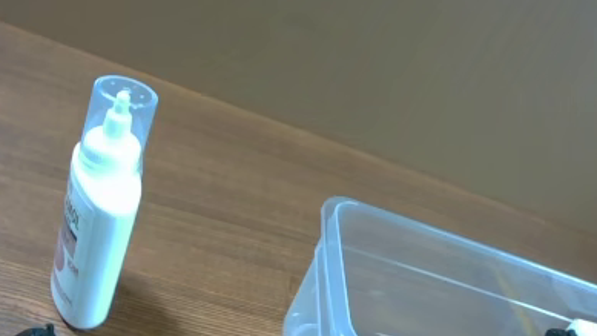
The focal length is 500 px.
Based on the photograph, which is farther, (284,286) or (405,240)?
(284,286)

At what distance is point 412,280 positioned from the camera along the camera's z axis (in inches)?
13.37

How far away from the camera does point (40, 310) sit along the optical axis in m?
0.279

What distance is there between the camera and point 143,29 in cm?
56.4

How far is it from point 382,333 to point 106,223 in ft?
0.747

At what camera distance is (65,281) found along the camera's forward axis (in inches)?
10.37

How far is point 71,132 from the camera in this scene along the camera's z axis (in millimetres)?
435

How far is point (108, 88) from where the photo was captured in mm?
237

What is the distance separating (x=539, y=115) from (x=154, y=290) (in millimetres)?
523

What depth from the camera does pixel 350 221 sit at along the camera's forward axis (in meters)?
0.305

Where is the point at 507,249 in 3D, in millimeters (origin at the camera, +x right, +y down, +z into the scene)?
(247, 97, 586)

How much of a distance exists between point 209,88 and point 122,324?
0.361m

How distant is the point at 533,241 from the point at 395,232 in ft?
1.323

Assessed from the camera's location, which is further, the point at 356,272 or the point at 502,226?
the point at 502,226

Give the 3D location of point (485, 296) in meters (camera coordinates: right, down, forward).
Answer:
(0.132, 0.091, 0.348)

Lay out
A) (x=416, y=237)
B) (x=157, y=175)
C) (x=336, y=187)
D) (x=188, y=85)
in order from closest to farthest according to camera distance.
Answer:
(x=416, y=237)
(x=157, y=175)
(x=336, y=187)
(x=188, y=85)

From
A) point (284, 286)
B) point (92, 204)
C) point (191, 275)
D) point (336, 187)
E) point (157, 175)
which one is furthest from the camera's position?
point (336, 187)

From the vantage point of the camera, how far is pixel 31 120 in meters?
0.427

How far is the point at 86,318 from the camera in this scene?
0.899ft

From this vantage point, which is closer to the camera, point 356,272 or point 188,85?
point 356,272

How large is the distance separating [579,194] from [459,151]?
0.196 m

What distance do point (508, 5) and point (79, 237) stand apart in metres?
0.511

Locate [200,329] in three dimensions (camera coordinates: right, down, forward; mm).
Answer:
(-62, 102, 313)
